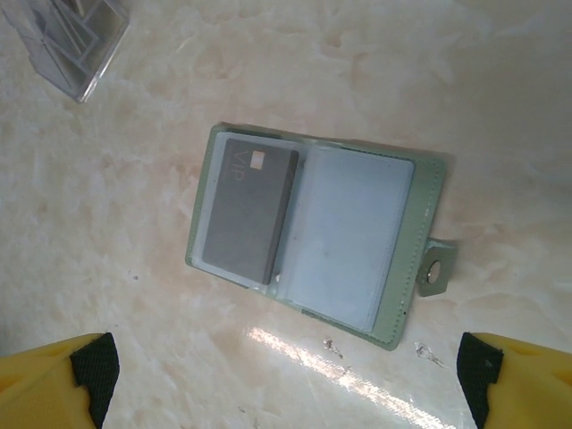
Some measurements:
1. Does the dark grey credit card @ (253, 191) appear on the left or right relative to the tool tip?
left
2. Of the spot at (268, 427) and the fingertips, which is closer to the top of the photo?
the fingertips
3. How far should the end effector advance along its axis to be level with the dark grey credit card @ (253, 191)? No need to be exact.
14 cm
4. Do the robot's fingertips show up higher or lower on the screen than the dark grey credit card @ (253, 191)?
lower
